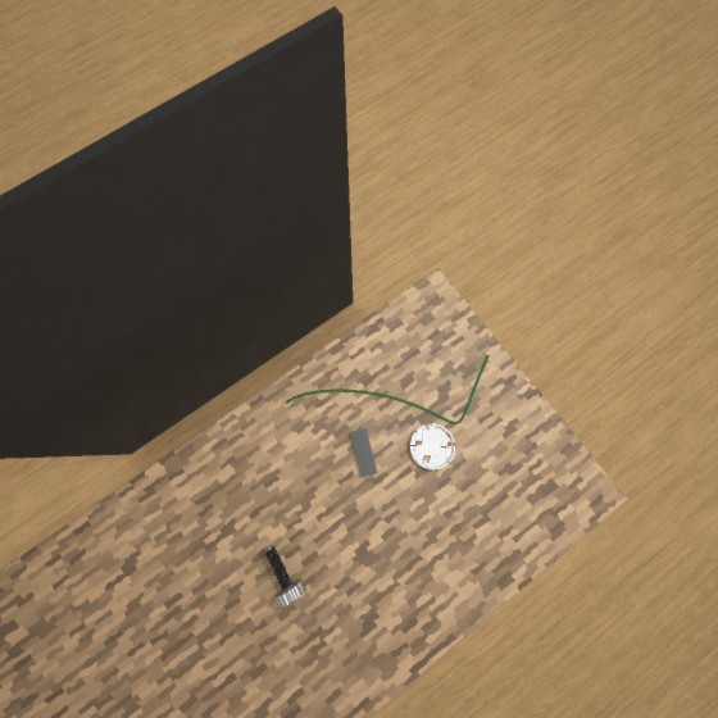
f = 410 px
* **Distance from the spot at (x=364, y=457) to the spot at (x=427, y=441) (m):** 0.112 m
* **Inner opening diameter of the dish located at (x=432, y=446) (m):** 0.073 m
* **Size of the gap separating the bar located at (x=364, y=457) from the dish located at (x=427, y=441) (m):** 0.064 m
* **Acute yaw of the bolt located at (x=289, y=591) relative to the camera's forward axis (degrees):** 29°
